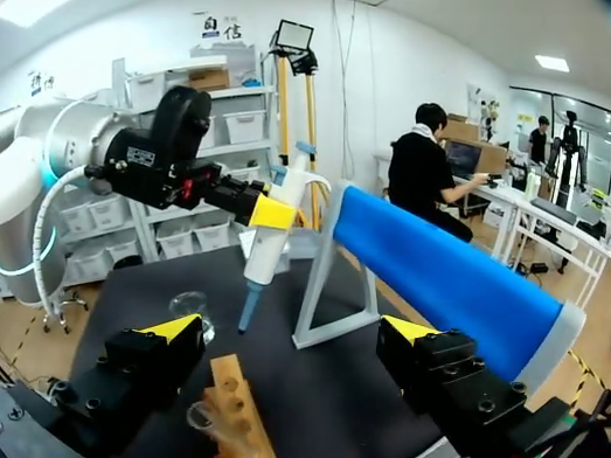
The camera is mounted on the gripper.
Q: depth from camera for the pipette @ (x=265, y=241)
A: I'd say 0.24 m.
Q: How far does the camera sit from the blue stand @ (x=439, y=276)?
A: Roughly 0.17 m.
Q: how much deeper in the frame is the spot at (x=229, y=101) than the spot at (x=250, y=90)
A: 0.37 m behind.
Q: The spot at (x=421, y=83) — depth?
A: I'd estimate 2.56 m.
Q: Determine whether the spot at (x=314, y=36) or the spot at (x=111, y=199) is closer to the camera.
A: The spot at (x=111, y=199).
